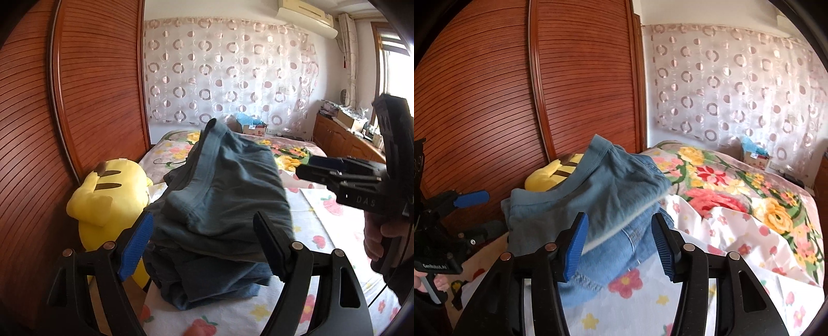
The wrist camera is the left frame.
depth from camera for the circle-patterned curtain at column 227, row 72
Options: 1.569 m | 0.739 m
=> 1.569 m
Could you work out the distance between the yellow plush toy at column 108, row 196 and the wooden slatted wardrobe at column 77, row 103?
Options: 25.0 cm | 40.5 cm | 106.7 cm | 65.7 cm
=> 40.5 cm
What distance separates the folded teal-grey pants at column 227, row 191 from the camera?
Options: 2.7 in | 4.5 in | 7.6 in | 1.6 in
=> 7.6 in
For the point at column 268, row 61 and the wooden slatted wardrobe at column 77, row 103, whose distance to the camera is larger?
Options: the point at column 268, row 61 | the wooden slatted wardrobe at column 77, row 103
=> the point at column 268, row 61
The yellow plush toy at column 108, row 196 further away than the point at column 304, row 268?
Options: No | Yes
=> Yes
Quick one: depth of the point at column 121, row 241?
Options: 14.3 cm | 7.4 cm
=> 7.4 cm
